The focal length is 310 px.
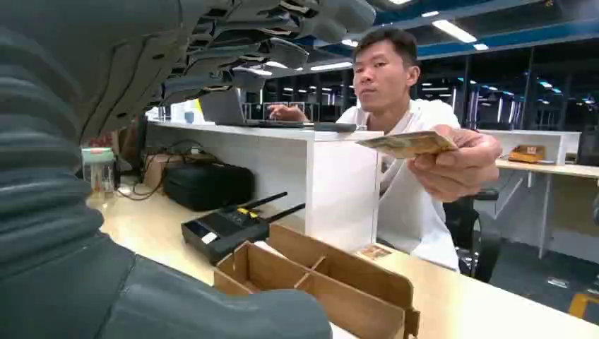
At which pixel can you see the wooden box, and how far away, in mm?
(311,278), 303 mm

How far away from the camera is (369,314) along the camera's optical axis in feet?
0.863

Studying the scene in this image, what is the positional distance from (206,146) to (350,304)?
871mm

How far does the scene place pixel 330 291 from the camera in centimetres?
29.0

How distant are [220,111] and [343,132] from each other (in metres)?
0.351

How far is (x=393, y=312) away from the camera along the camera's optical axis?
247 mm

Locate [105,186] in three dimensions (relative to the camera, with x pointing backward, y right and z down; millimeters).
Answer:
(-889, -593, 32)

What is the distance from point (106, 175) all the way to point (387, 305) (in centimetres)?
91.6

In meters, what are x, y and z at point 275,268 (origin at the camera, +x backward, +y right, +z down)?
(-0.341, -0.035, 0.105)

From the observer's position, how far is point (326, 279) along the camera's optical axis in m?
0.292

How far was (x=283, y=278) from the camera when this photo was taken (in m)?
0.335

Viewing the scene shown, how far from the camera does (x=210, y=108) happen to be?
78.7 centimetres

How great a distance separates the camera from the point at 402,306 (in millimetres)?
260

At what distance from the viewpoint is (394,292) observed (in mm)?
268
